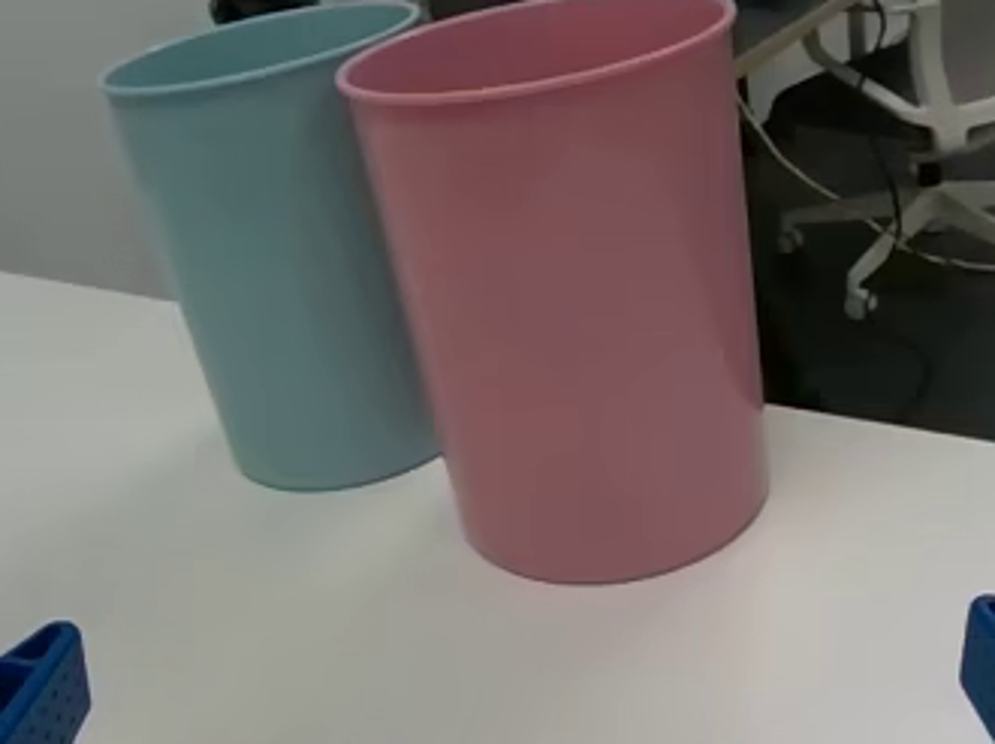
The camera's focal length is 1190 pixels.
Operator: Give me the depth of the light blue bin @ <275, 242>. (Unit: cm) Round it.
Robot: Close to 56 centimeters.
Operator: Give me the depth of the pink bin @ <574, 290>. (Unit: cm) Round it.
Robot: Close to 44 centimeters.
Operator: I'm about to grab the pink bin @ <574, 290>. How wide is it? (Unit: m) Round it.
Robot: Best guess: 0.14 meters.
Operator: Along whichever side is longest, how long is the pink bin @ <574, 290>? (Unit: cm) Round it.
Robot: Around 27 centimeters, longest side.
